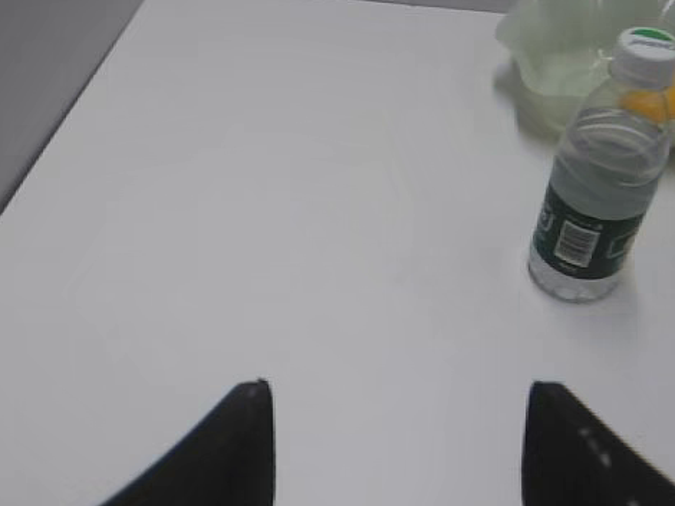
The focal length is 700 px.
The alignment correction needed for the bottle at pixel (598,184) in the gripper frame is 114 mm to the right and 36 mm down.
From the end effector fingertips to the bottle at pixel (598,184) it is 299 mm.
